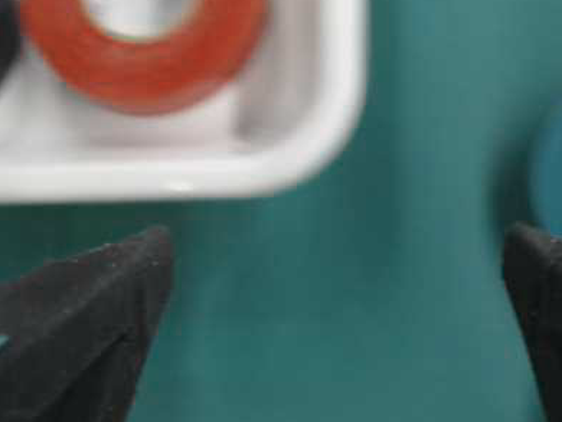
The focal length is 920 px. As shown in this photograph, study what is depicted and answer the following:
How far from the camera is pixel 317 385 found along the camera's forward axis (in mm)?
273

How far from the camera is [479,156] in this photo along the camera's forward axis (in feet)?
0.91

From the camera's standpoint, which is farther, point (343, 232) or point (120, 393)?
point (343, 232)

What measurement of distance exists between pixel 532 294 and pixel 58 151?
18.6 centimetres

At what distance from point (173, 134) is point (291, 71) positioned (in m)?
0.04

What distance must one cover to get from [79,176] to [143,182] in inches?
0.70

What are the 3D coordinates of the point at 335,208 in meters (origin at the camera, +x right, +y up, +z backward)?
(0.017, 0.001, -0.281)

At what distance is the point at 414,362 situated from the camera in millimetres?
270

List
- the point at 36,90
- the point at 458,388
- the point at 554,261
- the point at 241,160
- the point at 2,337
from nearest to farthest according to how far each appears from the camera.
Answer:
1. the point at 2,337
2. the point at 554,261
3. the point at 241,160
4. the point at 458,388
5. the point at 36,90

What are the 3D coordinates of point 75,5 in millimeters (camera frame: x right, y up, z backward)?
(-63, 63, -282)

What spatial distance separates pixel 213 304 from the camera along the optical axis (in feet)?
0.92

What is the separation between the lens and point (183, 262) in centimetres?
28.4

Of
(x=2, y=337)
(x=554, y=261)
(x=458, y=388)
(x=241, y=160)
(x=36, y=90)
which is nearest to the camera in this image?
(x=2, y=337)

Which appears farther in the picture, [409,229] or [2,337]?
[409,229]

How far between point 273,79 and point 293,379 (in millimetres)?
93

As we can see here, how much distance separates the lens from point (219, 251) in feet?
0.93

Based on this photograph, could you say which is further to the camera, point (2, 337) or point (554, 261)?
point (554, 261)

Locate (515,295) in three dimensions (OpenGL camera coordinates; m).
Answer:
(0.040, -0.014, -0.155)

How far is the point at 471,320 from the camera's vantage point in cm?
27.0

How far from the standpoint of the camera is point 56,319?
112 mm

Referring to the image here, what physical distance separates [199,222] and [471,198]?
0.08 meters

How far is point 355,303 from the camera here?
275 millimetres

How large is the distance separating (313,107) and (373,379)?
84 millimetres
